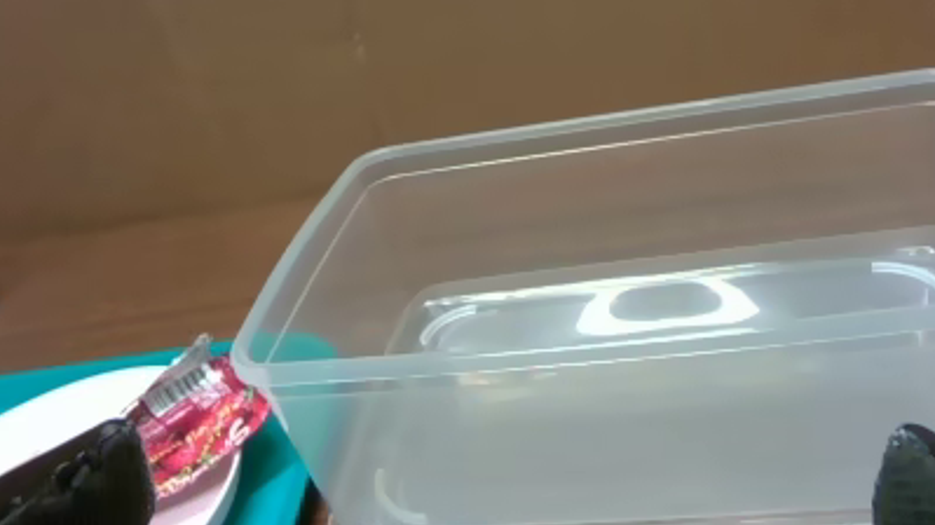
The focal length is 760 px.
If an object at the centre and the tub at pixel (704, 355) were listed from left to right, would the tub at pixel (704, 355) be listed after or before the centre object? after
One statement says the tub at pixel (704, 355) is right of the image centre; another says it is left. Which should be accepted, the first or the second? the first
